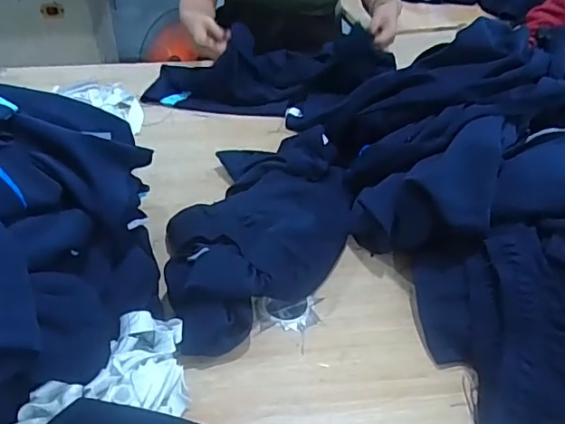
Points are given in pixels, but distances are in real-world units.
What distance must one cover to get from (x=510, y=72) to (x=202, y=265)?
17.37 inches

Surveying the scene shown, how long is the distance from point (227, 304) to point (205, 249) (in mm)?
74

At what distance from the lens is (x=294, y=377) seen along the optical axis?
0.576 m

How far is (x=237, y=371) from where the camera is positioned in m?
0.576

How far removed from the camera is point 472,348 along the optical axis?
0.581 m

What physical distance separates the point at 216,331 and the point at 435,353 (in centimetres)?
24.3

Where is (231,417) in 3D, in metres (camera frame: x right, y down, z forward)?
(-0.051, 0.202, 0.524)

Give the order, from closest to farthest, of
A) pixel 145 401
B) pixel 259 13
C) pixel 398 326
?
pixel 145 401 < pixel 398 326 < pixel 259 13

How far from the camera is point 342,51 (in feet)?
3.333

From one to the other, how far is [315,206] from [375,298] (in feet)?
0.455

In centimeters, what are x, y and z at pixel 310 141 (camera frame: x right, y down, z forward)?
(4.2, -10.9, 83.1)

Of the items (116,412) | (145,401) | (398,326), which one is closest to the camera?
(116,412)

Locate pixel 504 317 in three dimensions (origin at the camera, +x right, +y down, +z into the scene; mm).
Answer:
(226, 107, 553)

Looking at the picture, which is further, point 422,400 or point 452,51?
point 452,51

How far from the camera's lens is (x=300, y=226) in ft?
2.108

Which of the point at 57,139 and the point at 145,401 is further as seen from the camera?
the point at 57,139

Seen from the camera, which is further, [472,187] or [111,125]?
[111,125]

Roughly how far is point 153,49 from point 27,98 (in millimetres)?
1398

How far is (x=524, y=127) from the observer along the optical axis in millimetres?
697

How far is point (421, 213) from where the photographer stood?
0.639 meters

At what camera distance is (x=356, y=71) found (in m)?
1.008

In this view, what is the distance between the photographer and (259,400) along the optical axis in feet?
1.797

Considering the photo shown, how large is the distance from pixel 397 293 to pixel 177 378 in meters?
0.287
